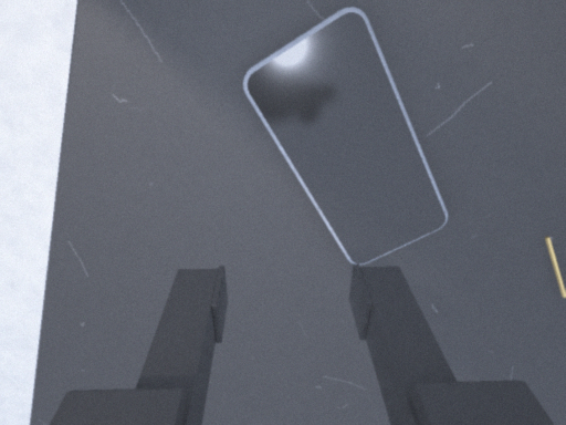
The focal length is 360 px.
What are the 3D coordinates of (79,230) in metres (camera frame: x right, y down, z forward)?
(-0.135, 0.012, 0.237)

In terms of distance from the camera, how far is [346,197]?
0.223 meters

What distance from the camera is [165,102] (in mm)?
200

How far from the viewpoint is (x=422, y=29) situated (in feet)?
0.612

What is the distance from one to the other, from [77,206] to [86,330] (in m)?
0.112

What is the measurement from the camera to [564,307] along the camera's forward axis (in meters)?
0.287

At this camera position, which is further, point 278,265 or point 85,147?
point 278,265

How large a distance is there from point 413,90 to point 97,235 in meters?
0.217

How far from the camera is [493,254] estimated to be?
0.259 m

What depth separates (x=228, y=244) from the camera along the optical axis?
247 millimetres

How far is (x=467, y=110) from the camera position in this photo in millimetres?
208

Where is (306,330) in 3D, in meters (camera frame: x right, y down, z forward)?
(0.019, 0.095, 0.289)

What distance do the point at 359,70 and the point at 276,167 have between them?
7.2 cm

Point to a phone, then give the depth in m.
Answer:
(348, 136), 0.204 m

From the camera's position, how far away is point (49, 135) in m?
1.061

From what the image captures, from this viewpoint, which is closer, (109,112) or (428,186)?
(109,112)

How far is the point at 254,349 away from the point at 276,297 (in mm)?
59

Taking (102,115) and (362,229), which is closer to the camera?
(102,115)
